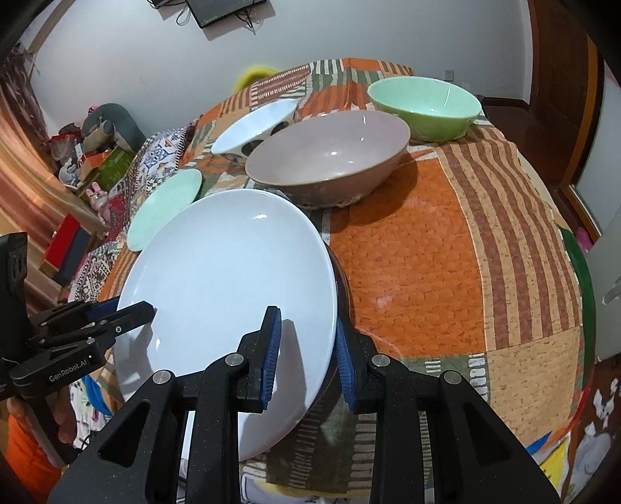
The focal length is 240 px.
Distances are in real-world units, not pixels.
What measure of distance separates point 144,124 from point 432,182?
1.836 m

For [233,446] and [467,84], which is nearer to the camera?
[233,446]

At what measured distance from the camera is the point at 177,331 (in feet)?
0.508

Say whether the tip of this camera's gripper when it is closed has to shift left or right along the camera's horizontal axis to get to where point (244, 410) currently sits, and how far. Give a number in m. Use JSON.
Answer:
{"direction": "left", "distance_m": 0.020}

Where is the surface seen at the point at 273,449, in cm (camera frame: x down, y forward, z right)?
(11.6, 11.0, -1.9)

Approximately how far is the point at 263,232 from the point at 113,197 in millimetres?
989

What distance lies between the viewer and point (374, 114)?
213 mm

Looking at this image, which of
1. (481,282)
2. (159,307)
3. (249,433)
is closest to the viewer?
(249,433)

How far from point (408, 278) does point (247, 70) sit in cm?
152.0

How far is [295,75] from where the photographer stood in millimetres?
574

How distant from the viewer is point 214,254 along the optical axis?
0.570 ft

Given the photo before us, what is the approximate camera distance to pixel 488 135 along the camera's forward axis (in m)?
0.211

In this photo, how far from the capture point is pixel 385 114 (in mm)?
203

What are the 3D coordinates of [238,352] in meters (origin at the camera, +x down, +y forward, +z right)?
(0.034, 0.080, -0.024)

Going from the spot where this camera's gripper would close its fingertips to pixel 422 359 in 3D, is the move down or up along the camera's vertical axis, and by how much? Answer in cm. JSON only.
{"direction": "down", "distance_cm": 2.4}

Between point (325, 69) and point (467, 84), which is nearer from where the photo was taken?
point (325, 69)

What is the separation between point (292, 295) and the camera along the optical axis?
135mm

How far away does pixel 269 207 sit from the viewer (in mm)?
157

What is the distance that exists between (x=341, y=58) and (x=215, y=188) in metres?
1.358

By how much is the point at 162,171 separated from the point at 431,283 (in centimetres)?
78.6

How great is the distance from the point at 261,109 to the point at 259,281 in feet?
1.085

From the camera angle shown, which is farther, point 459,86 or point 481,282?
point 459,86

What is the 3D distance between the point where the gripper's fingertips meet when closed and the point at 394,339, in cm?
5.6

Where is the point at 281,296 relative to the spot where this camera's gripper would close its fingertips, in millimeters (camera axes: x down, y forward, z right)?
(-14, 10, -14)

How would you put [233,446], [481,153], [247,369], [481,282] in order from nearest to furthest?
[233,446]
[247,369]
[481,282]
[481,153]

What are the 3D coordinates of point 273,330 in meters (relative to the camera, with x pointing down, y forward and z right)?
(0.030, 0.095, -0.012)

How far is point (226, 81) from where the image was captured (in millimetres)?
1121
